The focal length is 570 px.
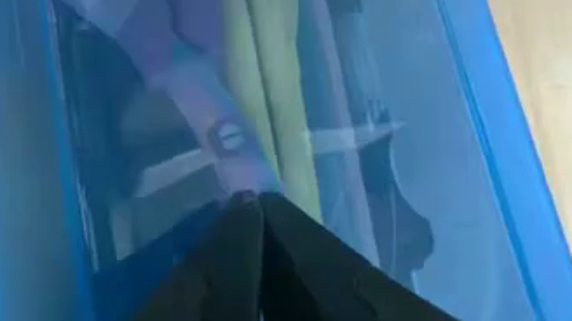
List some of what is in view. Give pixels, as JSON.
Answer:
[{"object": "lid", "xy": [164, 198]}]

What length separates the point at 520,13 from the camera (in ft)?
0.784

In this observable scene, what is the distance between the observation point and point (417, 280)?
184 mm

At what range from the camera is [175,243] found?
14.1cm

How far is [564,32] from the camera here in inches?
9.86

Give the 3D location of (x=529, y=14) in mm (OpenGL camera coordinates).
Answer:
(96, 59, -241)

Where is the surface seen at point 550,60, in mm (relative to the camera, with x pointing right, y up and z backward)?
(104, 40, -242)

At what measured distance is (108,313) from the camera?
0.426ft

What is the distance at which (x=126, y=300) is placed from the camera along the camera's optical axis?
0.133 m

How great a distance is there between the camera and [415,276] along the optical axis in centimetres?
18.5

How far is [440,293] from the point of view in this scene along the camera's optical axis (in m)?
0.187
